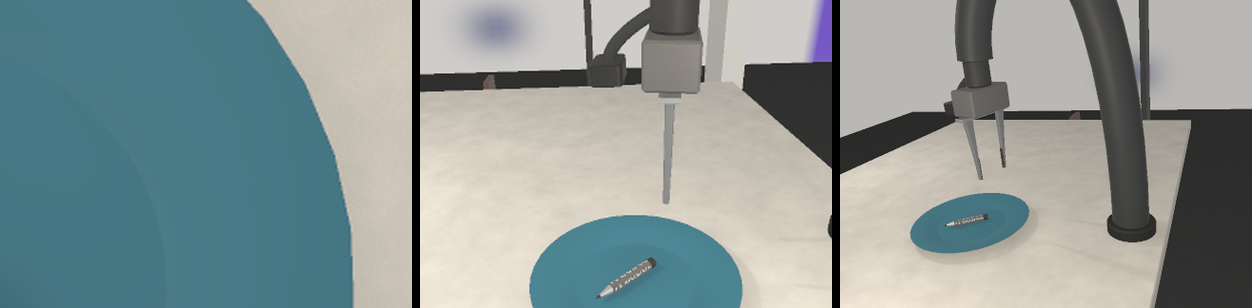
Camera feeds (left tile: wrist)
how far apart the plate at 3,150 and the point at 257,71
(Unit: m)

0.076 metres

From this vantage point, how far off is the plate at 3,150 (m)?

0.217 metres

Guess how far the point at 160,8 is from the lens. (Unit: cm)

21.5 centimetres

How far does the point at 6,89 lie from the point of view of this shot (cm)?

21.8 centimetres

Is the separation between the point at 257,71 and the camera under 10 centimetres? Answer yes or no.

no

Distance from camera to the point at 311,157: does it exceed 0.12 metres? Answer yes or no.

yes

